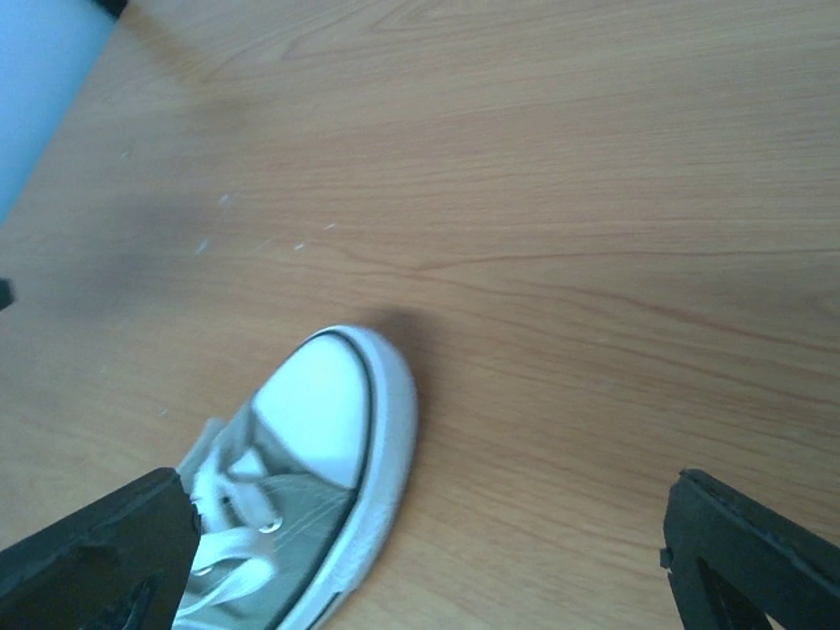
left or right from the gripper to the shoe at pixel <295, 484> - left
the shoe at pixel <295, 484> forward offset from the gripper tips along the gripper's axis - 78 mm
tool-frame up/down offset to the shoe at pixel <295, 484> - down 74 mm
